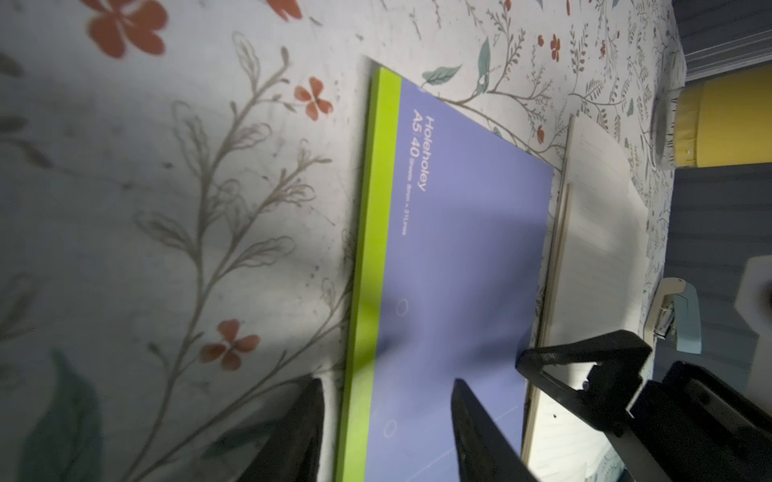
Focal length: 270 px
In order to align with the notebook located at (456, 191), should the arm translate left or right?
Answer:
Right
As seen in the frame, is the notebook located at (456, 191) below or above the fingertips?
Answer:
Above
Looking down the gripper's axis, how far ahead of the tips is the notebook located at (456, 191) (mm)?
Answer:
~64 millimeters
